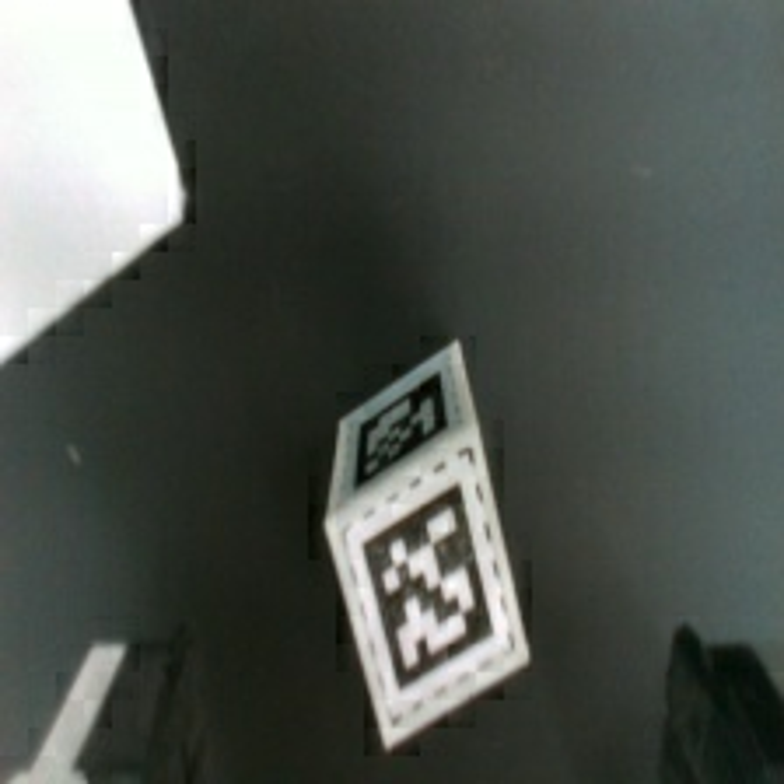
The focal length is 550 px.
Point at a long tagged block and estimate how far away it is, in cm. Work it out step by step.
Pixel: (411, 523)
Edge pixels: (337, 564), (498, 528)
Size in the image = sqrt((498 - 337)^2 + (564 - 528)^2) = 165 px
Physical size: about 3.1 cm
Depth = focal length * physical size / size in the image = 550 * 3.1 / 165 = 10.3 cm
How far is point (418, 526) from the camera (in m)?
0.105
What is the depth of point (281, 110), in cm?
12.0
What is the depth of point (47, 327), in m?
0.128
